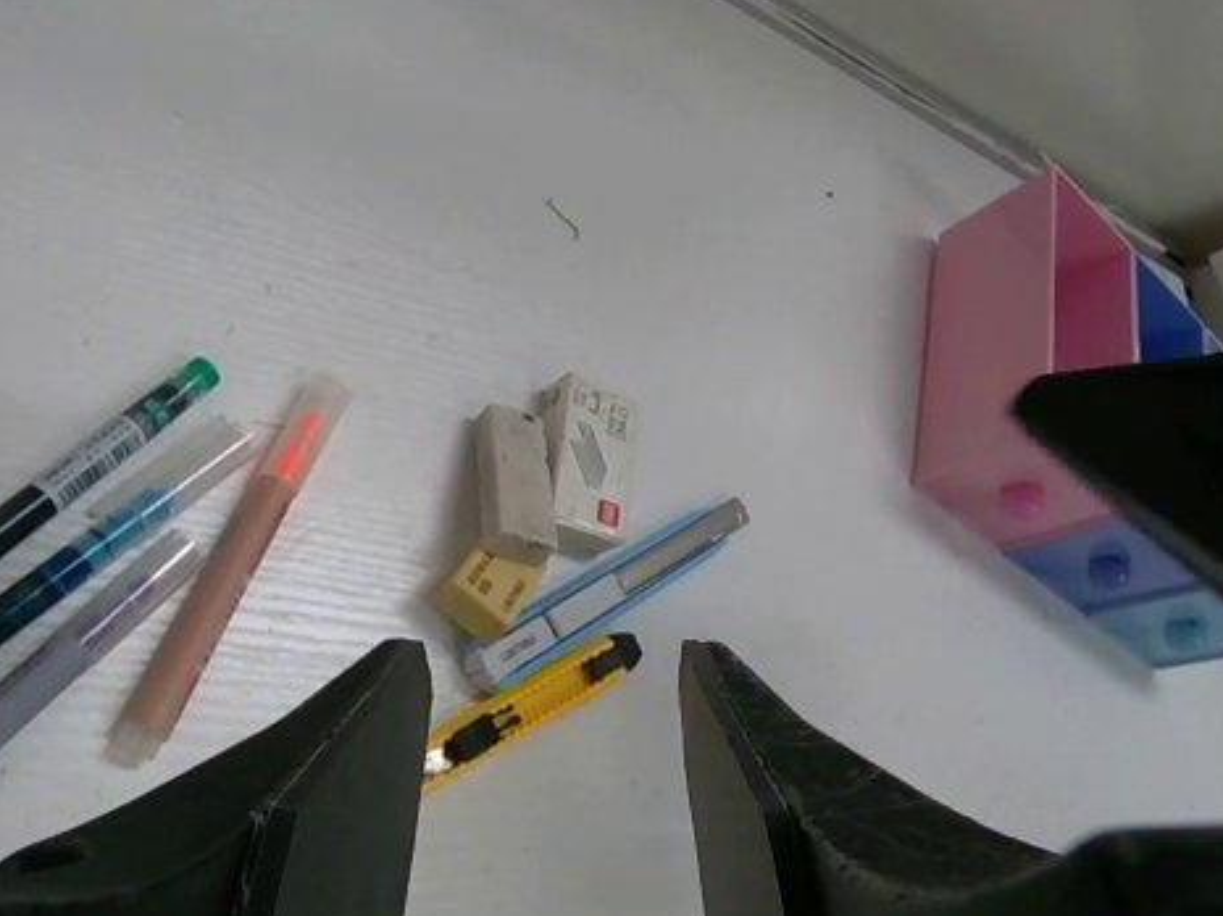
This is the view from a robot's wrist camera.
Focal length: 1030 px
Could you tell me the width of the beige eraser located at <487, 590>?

Close to 2.2 cm.

